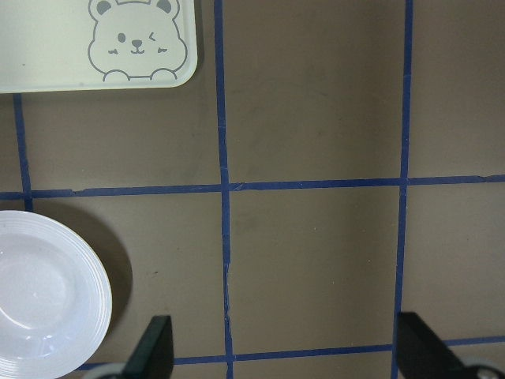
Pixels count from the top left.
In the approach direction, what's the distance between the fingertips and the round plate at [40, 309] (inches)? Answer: 11.9 in
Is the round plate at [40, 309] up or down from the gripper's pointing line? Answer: Down
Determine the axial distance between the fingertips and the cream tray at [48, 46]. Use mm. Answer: 293 mm
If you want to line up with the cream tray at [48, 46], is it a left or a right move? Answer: Left
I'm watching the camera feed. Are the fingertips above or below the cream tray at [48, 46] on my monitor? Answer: Below
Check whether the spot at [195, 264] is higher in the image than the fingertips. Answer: Yes
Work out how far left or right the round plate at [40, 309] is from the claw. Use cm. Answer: Left: 29.2 cm
